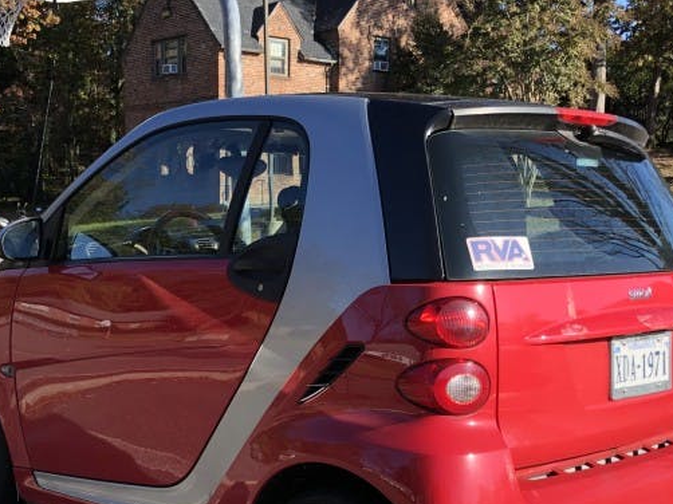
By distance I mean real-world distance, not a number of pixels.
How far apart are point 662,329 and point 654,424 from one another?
1.02 ft

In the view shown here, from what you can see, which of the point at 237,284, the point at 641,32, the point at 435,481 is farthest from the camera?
the point at 641,32

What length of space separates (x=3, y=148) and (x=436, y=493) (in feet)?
165

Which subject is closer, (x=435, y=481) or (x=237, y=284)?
(x=435, y=481)

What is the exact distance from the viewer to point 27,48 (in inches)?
1999

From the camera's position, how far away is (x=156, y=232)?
388 centimetres

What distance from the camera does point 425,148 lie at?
3154 millimetres

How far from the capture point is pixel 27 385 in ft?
14.1

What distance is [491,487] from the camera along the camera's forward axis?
280cm

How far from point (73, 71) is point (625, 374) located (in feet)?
166

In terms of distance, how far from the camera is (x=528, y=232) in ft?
10.4

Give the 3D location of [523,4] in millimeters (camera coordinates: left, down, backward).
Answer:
(-6036, -7977, -35015)

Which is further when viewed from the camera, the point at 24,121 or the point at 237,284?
the point at 24,121

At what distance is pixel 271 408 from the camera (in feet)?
10.5

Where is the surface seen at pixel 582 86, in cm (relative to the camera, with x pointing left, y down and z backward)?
(-800, -535, -3508)

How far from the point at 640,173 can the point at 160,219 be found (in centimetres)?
174

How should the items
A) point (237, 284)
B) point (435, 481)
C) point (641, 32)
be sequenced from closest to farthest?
point (435, 481), point (237, 284), point (641, 32)

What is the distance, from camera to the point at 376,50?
1720 inches

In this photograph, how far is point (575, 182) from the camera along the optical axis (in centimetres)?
346

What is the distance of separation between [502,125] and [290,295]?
2.83 feet

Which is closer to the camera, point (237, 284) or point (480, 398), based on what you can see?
point (480, 398)

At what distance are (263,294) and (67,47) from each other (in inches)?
1989

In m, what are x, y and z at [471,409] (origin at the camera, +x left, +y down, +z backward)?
(-0.37, 0.44, -2.87)
